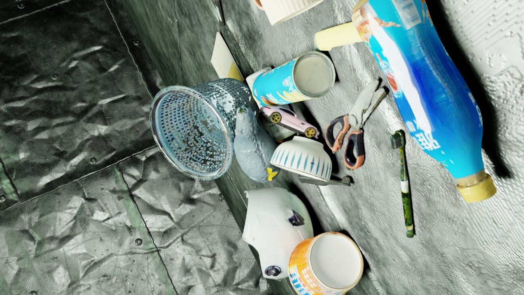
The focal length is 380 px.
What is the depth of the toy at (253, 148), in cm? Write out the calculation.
Edge pixels: (236, 113), (275, 176)
Real span parallel to the image plane: about 15.9 cm
Span in the image = sqrt((275 - 236)^2 + (176 - 113)^2) = 74 px
Distance = focal length * real span / span in the image = 380 * 15.9 / 74 = 81.6 cm
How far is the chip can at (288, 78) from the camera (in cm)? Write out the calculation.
Edge pixels: (255, 101), (333, 64)
Real span parallel to the image plane: about 14.7 cm
Span in the image = sqrt((333 - 255)^2 + (101 - 64)^2) = 86 px
Distance = focal length * real span / span in the image = 380 * 14.7 / 86 = 65.0 cm
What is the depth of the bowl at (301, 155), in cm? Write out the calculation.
Edge pixels: (274, 151), (331, 170)
Real span parallel to the image plane: about 11.5 cm
Span in the image = sqrt((331 - 274)^2 + (170 - 151)^2) = 60 px
Distance = focal length * real span / span in the image = 380 * 11.5 / 60 = 72.8 cm
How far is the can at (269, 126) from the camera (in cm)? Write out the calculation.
Edge pixels: (255, 72), (287, 137)
Real span parallel to the image plane: about 15.2 cm
Span in the image = sqrt((287 - 255)^2 + (137 - 72)^2) = 72 px
Distance = focal length * real span / span in the image = 380 * 15.2 / 72 = 80.2 cm
